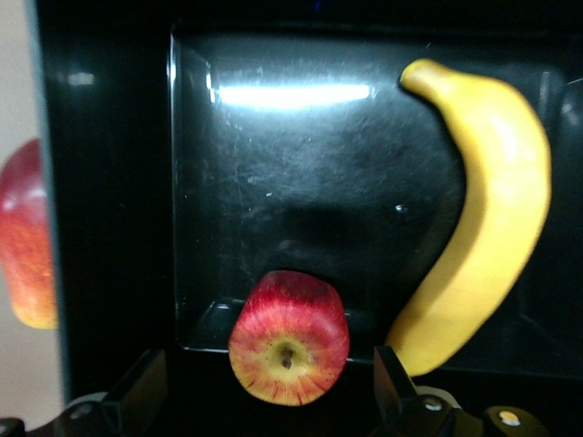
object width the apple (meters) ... 0.06
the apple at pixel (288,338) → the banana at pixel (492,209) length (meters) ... 0.13
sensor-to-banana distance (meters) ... 0.19
